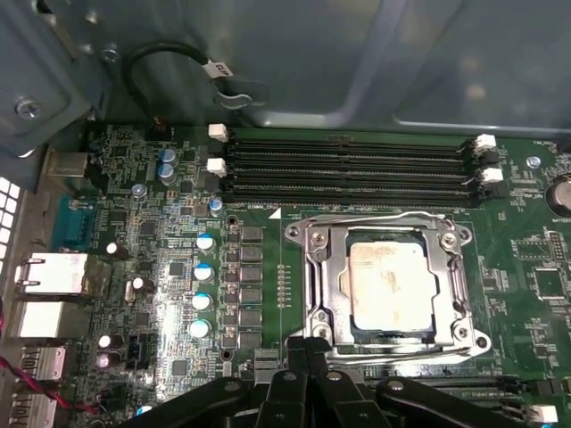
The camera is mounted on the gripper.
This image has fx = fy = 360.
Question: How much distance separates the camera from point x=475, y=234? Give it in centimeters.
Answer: 19.4

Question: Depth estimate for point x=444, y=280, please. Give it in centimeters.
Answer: 17.8

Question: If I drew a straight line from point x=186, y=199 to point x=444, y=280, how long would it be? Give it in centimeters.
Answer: 14.0

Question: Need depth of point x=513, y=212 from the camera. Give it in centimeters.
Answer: 20.0

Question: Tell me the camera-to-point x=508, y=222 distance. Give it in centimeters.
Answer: 19.8

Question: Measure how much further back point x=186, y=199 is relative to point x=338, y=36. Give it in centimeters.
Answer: 3.9

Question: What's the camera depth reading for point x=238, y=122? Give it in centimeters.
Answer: 20.2

